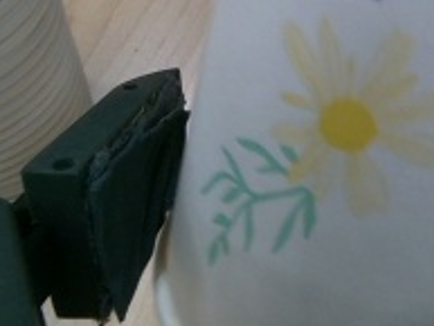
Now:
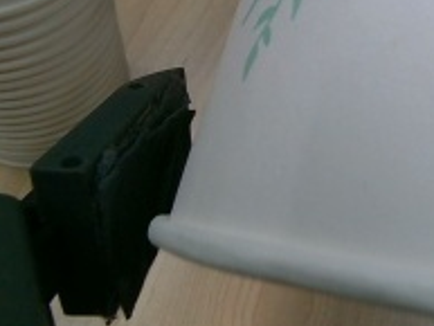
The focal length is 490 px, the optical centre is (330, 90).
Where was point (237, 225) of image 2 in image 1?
out of view
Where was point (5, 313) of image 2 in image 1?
on the gripper
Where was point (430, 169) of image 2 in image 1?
out of view
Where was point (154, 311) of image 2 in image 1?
out of view
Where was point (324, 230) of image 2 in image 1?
out of view
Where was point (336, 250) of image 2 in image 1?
out of view
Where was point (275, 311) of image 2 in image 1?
out of view
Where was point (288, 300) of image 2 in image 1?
out of view
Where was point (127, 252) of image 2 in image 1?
on the gripper
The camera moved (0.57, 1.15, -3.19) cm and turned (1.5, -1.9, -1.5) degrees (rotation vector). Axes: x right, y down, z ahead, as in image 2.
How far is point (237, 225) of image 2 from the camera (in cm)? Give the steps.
Match in image 1: out of view, so can't triangulate
Depth ≈ 6.2 cm
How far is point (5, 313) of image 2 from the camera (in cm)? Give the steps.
Match in image 1: it moves with the camera, so can't triangulate
Depth ≈ 4.9 cm
